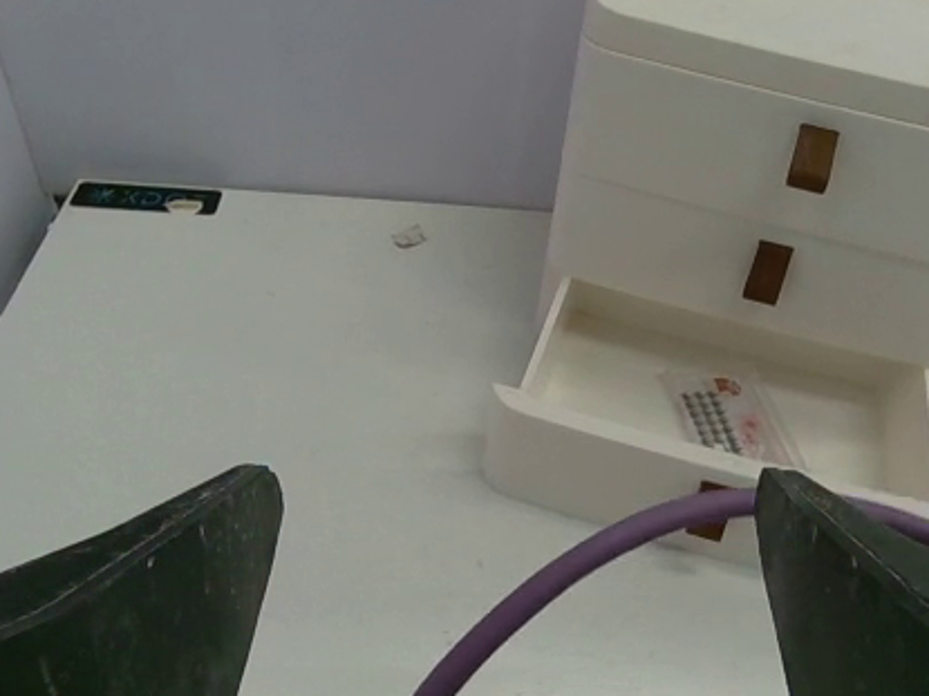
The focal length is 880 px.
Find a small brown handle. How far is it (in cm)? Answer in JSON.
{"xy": [813, 157], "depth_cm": 45.3}
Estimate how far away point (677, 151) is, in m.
0.484
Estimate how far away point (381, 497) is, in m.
0.520
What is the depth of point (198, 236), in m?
0.669
